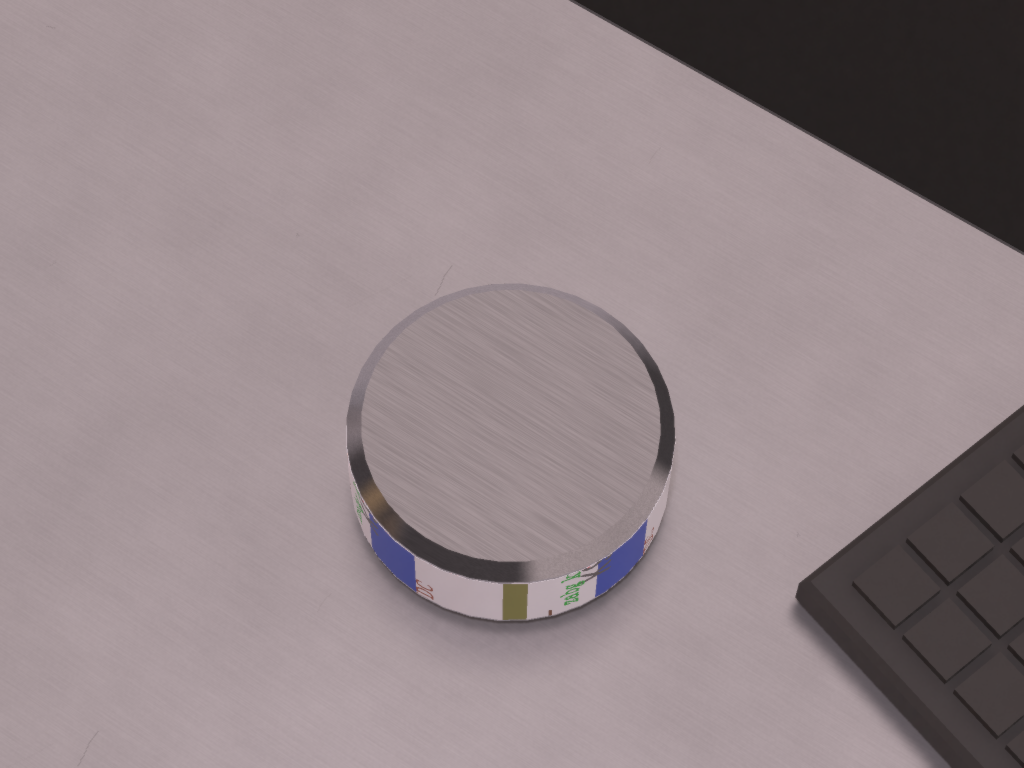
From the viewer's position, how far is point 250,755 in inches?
29.08

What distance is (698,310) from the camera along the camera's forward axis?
31.31 inches

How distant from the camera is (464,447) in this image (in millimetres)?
738

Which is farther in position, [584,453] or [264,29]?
[264,29]

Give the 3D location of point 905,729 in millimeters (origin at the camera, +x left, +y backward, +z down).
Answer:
(-101, -743, 89)

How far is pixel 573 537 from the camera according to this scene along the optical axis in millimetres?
728

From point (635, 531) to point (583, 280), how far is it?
0.307ft

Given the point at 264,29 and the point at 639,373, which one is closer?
the point at 639,373

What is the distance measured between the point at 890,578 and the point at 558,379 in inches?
3.92

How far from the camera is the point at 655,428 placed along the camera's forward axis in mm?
741

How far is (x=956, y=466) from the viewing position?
760 mm

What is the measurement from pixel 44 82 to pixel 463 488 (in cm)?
18.9

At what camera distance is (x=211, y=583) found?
75.9cm

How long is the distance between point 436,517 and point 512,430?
3.1cm

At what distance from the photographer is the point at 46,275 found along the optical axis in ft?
2.62

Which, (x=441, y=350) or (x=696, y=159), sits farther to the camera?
(x=696, y=159)

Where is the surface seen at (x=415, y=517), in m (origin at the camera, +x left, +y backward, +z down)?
(0.024, -0.730, 0.034)

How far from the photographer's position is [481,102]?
2.701ft

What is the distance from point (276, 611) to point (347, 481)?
0.04m

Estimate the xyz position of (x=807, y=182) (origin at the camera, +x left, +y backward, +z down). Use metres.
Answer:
(-0.083, -0.813, -0.057)
